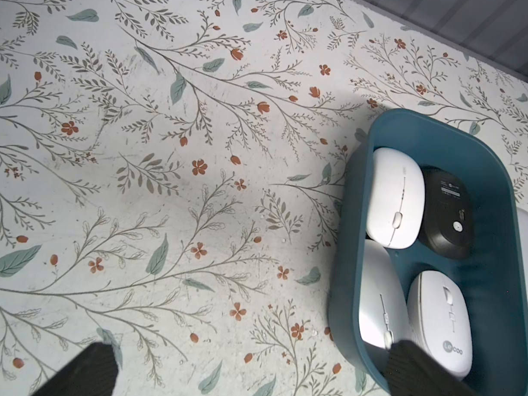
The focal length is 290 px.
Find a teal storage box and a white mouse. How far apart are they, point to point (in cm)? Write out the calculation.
Teal storage box: at (488, 276), depth ≈ 28.8 cm
White mouse: at (399, 197), depth ≈ 30.0 cm
Gap in the image plane ≈ 11.0 cm
Depth gap = 30.0 - 28.8 = 1.2 cm
Distance = √(gap in the image plane² + depth gap²) = √(11.0² + 1.2²) = 11.1 cm
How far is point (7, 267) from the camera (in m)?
0.233
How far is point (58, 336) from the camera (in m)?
0.226
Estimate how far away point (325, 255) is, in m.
0.297
